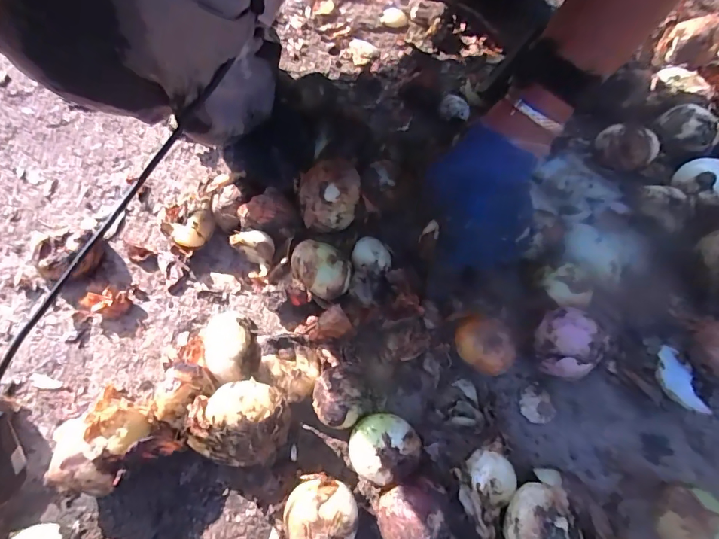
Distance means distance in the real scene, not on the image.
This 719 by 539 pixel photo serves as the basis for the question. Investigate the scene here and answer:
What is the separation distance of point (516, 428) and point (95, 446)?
37.5 centimetres

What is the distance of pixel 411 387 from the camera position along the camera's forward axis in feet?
1.42

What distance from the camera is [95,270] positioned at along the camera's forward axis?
0.45m

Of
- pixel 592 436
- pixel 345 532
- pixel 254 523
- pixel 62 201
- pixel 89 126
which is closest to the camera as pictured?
pixel 345 532

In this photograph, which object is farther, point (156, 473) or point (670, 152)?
point (670, 152)

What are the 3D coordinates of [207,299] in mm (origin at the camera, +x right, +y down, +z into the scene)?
(-167, 33, 454)

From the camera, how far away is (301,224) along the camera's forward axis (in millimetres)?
474

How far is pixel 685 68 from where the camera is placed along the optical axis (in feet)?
2.03

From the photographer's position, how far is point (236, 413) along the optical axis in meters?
0.35

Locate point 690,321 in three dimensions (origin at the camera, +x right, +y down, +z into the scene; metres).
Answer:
(0.331, 0.052, 0.470)

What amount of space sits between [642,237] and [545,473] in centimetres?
27.8

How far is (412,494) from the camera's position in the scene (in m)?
0.35

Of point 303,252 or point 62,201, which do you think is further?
point 62,201

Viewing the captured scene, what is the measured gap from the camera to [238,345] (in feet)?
1.45

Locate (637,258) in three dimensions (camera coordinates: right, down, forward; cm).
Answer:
(29.6, -1.2, 49.5)

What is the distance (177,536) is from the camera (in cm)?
36.0

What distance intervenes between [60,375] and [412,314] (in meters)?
0.36

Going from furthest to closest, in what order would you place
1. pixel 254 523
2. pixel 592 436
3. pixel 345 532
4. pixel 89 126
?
1. pixel 89 126
2. pixel 592 436
3. pixel 254 523
4. pixel 345 532

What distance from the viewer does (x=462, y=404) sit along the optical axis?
1.365 feet

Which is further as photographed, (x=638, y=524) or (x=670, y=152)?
(x=670, y=152)

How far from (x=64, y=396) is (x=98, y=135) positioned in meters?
0.34

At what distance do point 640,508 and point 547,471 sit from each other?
0.283ft

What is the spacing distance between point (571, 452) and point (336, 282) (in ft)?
0.88
